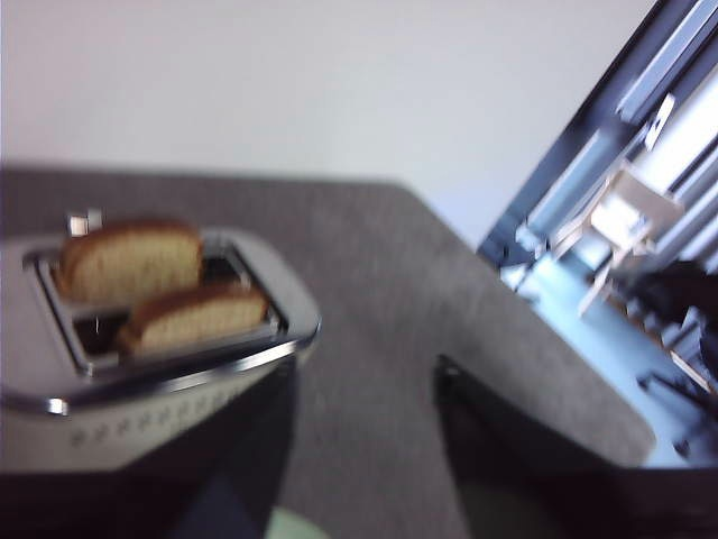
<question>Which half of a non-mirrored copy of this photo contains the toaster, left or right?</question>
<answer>left</answer>
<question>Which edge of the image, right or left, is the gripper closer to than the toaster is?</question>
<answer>right</answer>
